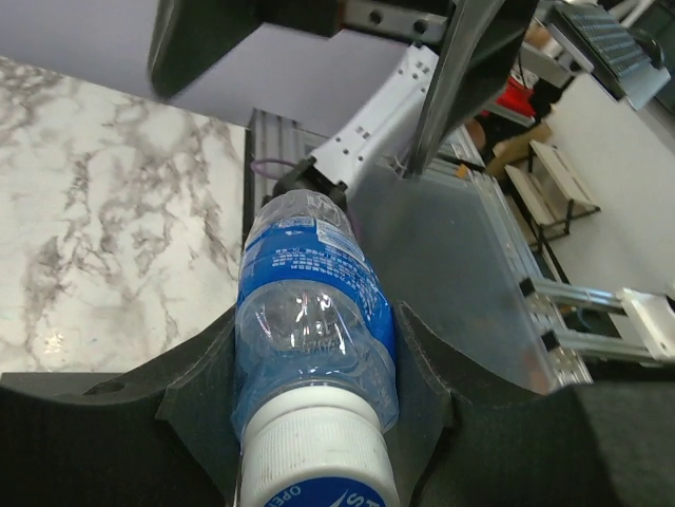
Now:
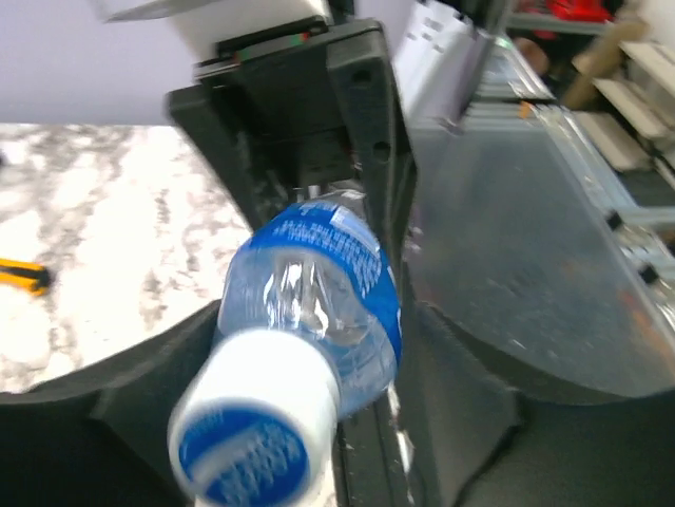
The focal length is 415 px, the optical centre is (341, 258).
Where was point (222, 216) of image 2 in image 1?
[152, 199]
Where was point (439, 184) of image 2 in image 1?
[381, 219]
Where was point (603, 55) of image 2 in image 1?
[517, 147]
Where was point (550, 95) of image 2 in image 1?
[483, 164]
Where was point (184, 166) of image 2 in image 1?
[115, 134]
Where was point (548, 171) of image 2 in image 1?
[476, 230]
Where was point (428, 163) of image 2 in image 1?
[373, 196]
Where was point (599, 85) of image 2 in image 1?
[509, 170]
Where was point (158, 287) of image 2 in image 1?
[58, 263]
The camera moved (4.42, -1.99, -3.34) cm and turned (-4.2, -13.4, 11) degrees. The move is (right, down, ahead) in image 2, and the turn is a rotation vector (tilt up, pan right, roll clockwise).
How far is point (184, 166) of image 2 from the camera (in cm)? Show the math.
In image 1: (115, 134)
Lens distortion: small
Corrected for the turn = (115, 134) rotated by (4.2, 13.4, -11) degrees = (205, 148)
Parallax in x = 205 − 184 = 21 px
Pixels from centre = 205 − 341 = -136 px
Depth = (focal length × move right − pixels from centre × move ahead) ÷ parallax = (415 × 4.42 − (-136) × (-3.34)) ÷ 21 = (1834.3 − 454.24) ÷ 21 = 1380.06 ÷ 21 = 65.7 cm
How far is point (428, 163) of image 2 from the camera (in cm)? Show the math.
In image 1: (373, 196)
Lens distortion: small
Corrected for the turn = (373, 196) rotated by (4.2, 13.4, -11) degrees = (458, 146)
Parallax in x = 458 − 428 = 30 px
Pixels from centre = 458 − 341 = 117 px
Depth = (focal length × move right − pixels from centre × move ahead) ÷ parallax = (415 × 4.42 − 117 × (-3.34)) ÷ 30 = (1834.3 − (-390.78)) ÷ 30 = 2225.08 ÷ 30 = 74.2 cm
